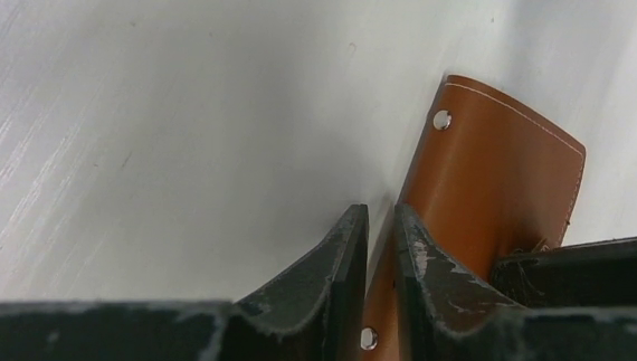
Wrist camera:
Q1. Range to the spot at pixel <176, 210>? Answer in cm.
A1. Approximately 12.7 centimetres

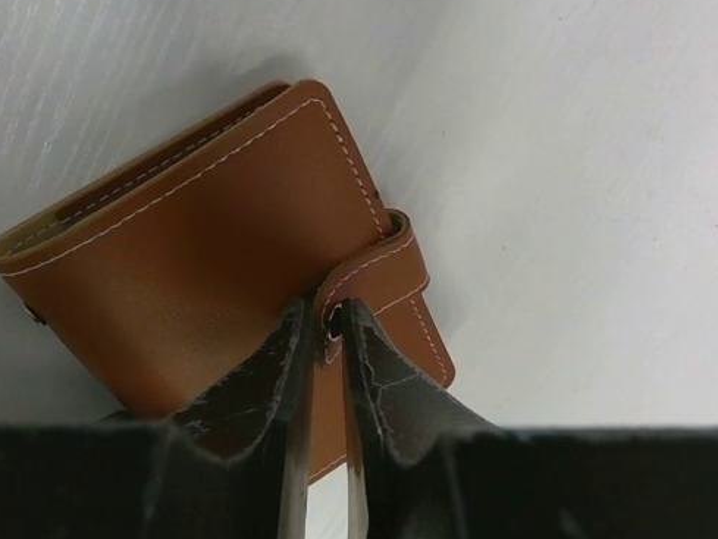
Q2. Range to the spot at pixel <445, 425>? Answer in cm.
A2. Approximately 7.9 centimetres

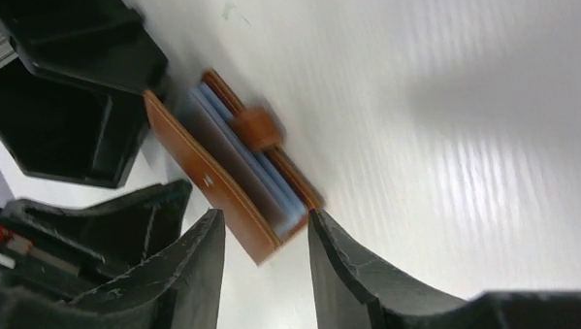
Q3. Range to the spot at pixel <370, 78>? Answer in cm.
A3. Approximately 17.7 centimetres

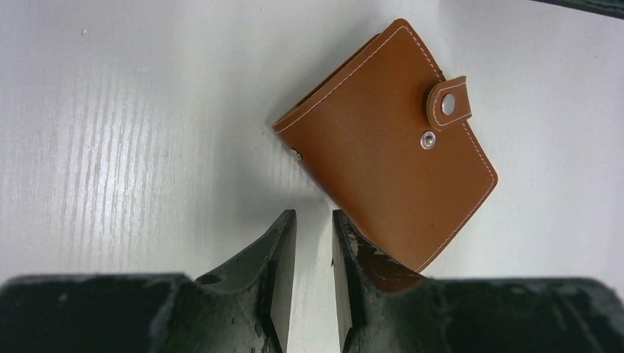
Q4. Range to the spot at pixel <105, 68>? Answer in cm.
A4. Approximately 12.0 centimetres

